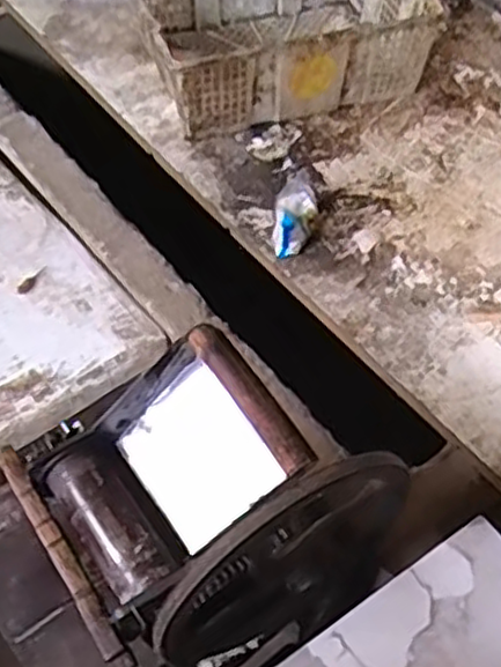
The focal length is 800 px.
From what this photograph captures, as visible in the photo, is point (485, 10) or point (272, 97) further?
point (485, 10)

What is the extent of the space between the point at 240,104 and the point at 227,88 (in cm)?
4.2

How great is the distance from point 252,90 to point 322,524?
0.85 meters

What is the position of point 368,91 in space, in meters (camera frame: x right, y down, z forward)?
(0.207, -0.418, 1.404)

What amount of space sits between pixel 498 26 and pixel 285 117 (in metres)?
0.52

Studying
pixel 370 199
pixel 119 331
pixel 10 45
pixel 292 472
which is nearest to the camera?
pixel 292 472

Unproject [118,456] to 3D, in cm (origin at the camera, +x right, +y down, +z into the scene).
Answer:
(-12.1, 11.4, 74.8)

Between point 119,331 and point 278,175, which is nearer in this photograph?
point 119,331

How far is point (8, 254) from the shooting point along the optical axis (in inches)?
49.04

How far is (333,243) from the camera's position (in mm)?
1202

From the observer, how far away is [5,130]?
4.690 ft

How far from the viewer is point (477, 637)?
0.64 meters

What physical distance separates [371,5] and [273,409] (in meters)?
1.07

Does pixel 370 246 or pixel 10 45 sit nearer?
pixel 370 246

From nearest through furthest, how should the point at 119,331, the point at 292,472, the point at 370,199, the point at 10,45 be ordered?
the point at 292,472 < the point at 119,331 < the point at 370,199 < the point at 10,45

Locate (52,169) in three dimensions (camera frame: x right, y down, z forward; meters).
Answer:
(-0.319, -0.266, 1.364)

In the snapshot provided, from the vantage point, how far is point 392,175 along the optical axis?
131.0cm

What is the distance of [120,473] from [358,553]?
0.24 m

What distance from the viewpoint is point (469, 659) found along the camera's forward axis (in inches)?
24.60

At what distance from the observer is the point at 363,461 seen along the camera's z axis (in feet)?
2.04

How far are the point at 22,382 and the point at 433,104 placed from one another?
0.84 m

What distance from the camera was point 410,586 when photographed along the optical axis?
0.66 m

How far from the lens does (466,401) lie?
1.03 metres
